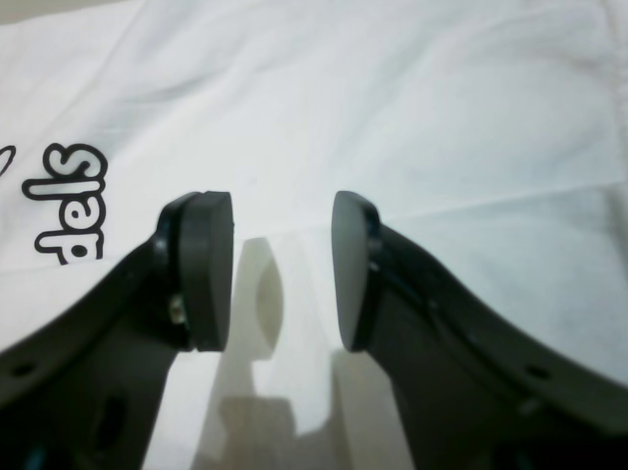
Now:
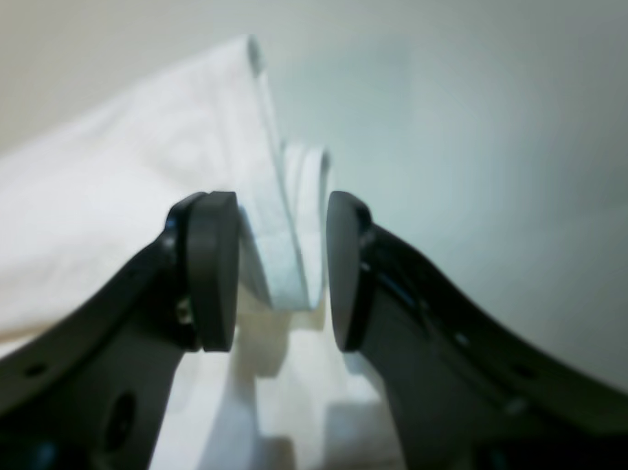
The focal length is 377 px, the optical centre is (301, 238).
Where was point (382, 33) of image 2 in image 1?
out of view
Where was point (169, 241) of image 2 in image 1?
on the gripper
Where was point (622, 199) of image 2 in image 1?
out of view
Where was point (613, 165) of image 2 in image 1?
out of view
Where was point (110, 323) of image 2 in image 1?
on the gripper
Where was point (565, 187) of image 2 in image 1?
out of view
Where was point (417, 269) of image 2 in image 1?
on the gripper
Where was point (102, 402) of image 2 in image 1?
on the gripper
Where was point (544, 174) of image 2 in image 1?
out of view
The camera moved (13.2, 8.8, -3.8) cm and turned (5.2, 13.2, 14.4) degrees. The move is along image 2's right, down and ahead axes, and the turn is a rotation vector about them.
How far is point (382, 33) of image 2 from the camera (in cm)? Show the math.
Match in image 1: out of view, so can't triangulate
Depth ≈ 19.4 cm
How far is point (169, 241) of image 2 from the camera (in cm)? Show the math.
Match in image 1: it moves with the camera, so can't triangulate
Depth ≈ 8.7 cm
